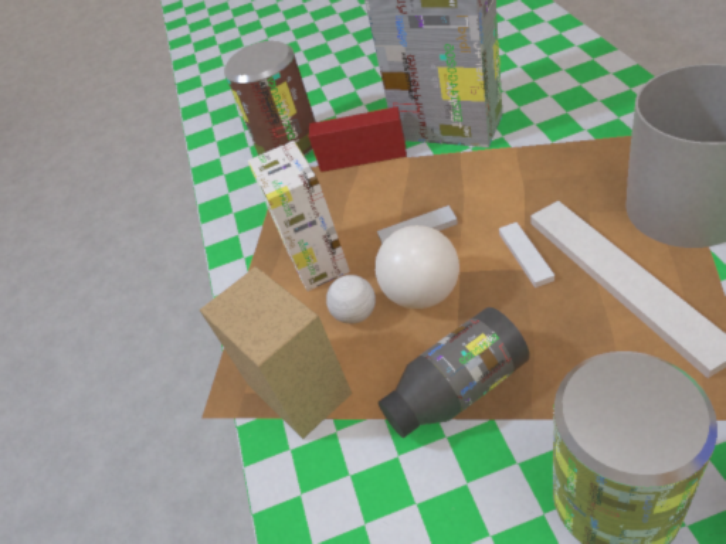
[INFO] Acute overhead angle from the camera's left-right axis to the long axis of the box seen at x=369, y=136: 1°
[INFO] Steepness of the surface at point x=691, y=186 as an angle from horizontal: 89°
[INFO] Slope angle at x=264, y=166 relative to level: 0°
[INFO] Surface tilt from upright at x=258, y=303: 90°
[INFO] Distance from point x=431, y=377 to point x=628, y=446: 14.5 cm
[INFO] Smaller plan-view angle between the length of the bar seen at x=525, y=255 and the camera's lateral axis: 74°
